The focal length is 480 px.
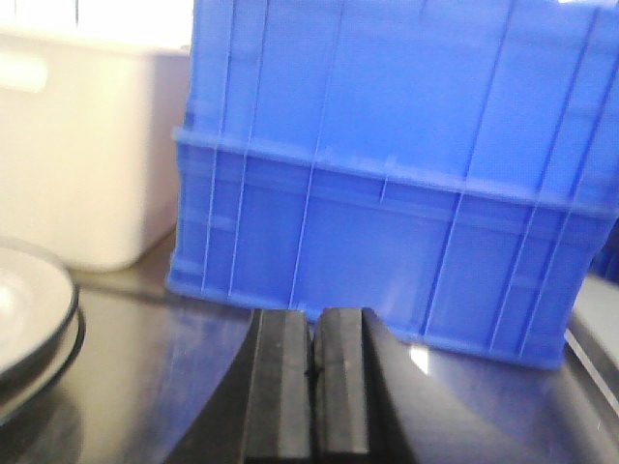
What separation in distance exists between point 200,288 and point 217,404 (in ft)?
1.450

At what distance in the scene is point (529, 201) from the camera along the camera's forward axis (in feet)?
1.437

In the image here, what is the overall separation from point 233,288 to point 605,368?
38.3 cm

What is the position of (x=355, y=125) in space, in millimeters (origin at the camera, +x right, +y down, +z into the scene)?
(43, -84, 444)

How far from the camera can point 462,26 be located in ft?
1.335

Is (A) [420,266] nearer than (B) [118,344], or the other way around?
(B) [118,344]

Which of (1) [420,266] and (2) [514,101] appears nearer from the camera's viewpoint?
(2) [514,101]

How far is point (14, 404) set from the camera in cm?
27.8

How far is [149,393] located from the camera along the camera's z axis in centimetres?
36.1

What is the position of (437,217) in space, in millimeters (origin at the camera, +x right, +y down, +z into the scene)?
(123, 2, 458)

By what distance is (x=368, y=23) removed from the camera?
417mm

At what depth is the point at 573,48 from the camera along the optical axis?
0.400m

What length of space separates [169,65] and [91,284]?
0.809 feet

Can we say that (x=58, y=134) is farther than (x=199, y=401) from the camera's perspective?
Yes

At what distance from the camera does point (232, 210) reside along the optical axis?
0.481m

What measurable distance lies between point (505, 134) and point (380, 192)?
0.120 meters

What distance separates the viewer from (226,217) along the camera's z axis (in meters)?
0.485

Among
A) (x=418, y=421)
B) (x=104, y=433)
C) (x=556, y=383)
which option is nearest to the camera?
(x=418, y=421)

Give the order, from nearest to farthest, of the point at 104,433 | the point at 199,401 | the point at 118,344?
the point at 104,433 < the point at 199,401 < the point at 118,344

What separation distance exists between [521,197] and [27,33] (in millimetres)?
463

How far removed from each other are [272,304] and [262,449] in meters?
0.430

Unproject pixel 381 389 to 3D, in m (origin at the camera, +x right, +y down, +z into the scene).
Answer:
(0.012, 0.029, 0.081)

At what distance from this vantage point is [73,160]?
48.6cm
